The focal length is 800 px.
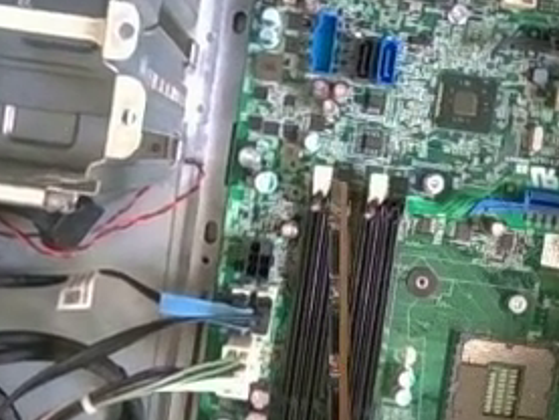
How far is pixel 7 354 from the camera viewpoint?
0.27 m

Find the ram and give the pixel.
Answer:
(342,322)

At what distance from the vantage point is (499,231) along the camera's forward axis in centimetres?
30.8

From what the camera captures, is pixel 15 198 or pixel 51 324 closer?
pixel 15 198

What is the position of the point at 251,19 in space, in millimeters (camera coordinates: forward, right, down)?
(307, -11, -73)

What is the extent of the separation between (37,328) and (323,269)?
0.382 ft

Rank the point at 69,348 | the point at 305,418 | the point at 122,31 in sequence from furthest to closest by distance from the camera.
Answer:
1. the point at 305,418
2. the point at 69,348
3. the point at 122,31

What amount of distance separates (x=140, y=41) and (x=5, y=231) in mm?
169

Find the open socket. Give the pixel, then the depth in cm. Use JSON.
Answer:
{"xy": [505, 388], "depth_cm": 31.5}

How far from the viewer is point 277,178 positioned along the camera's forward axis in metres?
0.31

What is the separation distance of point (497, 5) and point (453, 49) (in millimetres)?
24

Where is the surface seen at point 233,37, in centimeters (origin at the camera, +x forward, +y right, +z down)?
(31.3, -1.8, -6.8)

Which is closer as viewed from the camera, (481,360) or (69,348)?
(69,348)

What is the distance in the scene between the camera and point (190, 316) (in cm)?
29.2

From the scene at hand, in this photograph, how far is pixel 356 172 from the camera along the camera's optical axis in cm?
30.6

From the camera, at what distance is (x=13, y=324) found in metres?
0.32

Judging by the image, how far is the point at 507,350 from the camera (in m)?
0.31

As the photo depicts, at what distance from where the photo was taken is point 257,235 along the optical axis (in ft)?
1.01

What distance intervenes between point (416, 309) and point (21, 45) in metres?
0.19
